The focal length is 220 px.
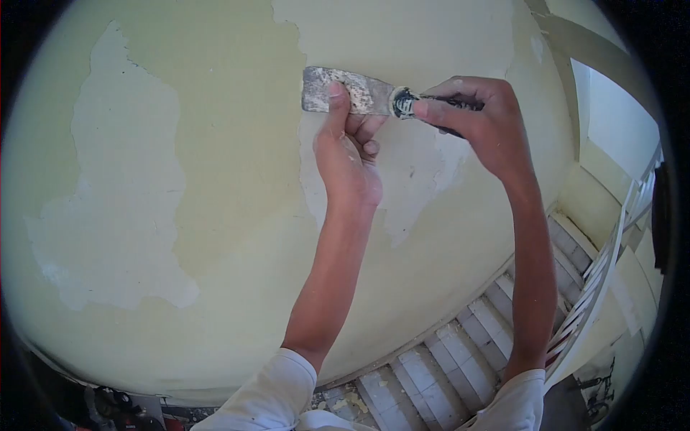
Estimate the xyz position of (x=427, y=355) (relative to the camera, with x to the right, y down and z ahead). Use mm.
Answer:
(823, 1186, 1506)

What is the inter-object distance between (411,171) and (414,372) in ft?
5.86

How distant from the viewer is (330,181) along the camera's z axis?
7.75 inches

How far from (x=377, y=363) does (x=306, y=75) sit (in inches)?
73.72

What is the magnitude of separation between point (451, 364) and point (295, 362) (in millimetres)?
1769

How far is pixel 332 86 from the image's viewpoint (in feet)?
0.58

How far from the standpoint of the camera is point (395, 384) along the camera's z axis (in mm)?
1433

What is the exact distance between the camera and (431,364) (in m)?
1.43

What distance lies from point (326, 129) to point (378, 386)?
195.9cm

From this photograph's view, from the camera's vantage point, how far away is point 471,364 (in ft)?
4.17

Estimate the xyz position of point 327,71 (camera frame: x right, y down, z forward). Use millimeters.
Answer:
(-5, -140, 178)

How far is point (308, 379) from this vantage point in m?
0.23

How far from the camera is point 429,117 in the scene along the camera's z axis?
0.15 m

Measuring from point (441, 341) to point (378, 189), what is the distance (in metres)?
1.82

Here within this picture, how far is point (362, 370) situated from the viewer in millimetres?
1446

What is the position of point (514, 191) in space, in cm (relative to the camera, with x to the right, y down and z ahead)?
(14.5, -2.1, 13.1)

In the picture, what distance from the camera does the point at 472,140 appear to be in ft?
0.43
